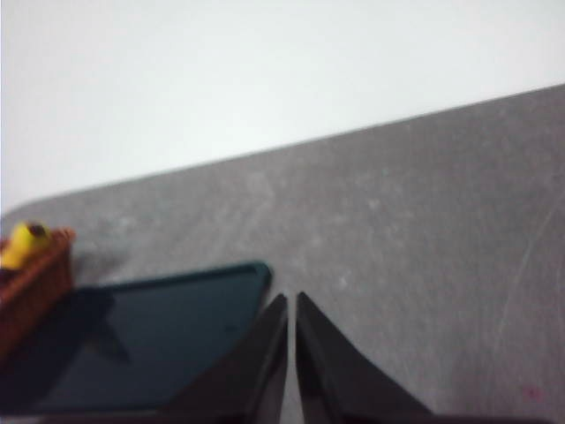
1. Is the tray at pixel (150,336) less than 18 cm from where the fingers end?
No.
